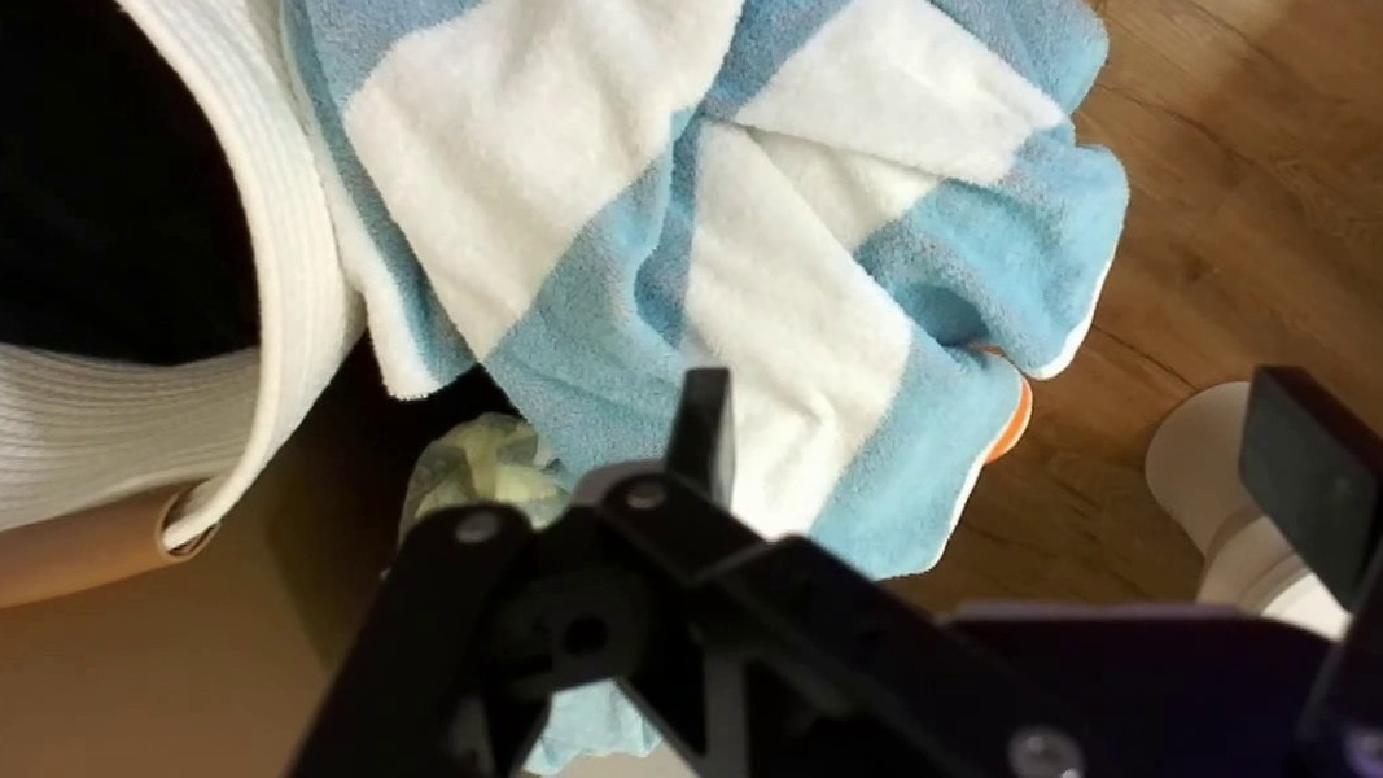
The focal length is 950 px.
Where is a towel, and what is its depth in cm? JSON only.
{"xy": [692, 69], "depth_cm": 36.2}
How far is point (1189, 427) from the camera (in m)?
1.264
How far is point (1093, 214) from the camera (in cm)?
44.0
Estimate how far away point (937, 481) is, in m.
0.504
